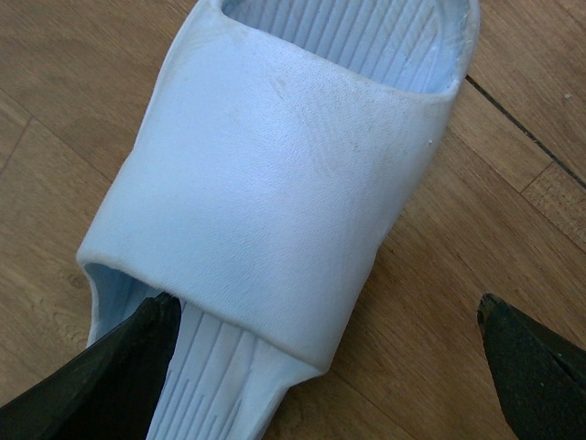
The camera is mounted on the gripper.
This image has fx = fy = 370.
Point 56,403 — depth? Round it. About 0.06 meters.
quick q: point 208,343 farther from cam than point 362,61? Write 1 for yes and 0 for no. 1
Does point 196,43 lie beyond 0.3 meters of the camera? Write 1 for yes and 0 for no. 0
